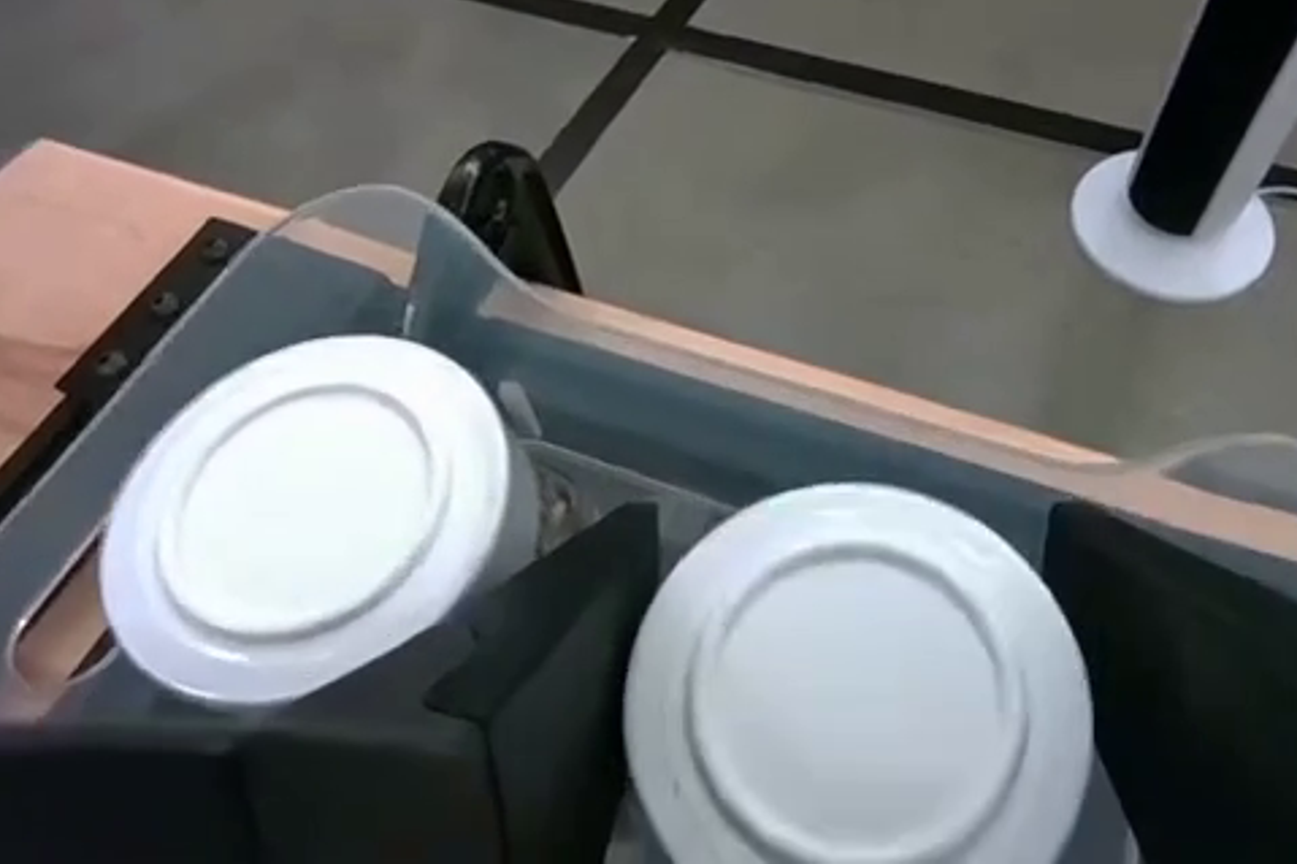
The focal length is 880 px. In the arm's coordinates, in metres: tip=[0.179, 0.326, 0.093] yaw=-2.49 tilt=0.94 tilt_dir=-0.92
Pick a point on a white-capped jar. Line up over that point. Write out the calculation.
White-capped jar: at (862, 713)
Going straight down, the gripper lands at: (857, 537)
Error right in the picture: about -0.002 m
Error up in the picture: about -0.024 m
Picture right, in the arm's axes = (cos(yaw), sin(yaw)) = (cos(-2.49), sin(-2.49)) = (-0.795, -0.606)
Picture up, in the arm's axes = (-sin(yaw), cos(yaw)) = (0.606, -0.795)
Move = error right * picture right + error up * picture up = -0.002 * (-0.795, -0.606) + (-0.024) * (0.606, -0.795) = (-0.013, 0.020) m
Goal = tip + move = (0.179, 0.326) + (-0.013, 0.020) = (0.166, 0.346) m
Length of the move = sqrt((-0.013)^2 + 0.020^2) = 0.024 m
Lined up before moving (within 0.02 m)? 0.024 >= 0.02, so no
